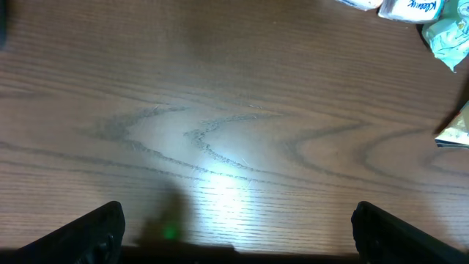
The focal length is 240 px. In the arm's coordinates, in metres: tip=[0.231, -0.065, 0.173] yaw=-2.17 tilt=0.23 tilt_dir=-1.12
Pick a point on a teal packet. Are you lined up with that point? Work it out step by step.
Teal packet: at (445, 34)
Where the gripper would land: (216, 122)
Offset right in the image ≈ 0.236 m
Offset up in the image ≈ 0.097 m
Image right, in the arm's axes = (cos(yaw), sin(yaw)) = (cos(-2.17), sin(-2.17)) = (-0.564, -0.826)
Image up, in the arm's axes = (-sin(yaw), cos(yaw)) = (0.826, -0.564)
Move = offset right × image right + offset up × image up = 0.236 × (-0.564, -0.826) + 0.097 × (0.826, -0.564) = (-0.053, -0.250) m
Target = tip + move = (0.231, -0.065) + (-0.053, -0.250) = (0.178, -0.315) m
Distance to move = √((-0.053)² + (-0.250)²) = 0.256 m
Lined up (within 0.02 m)? 0.256 ≥ 0.02, so no
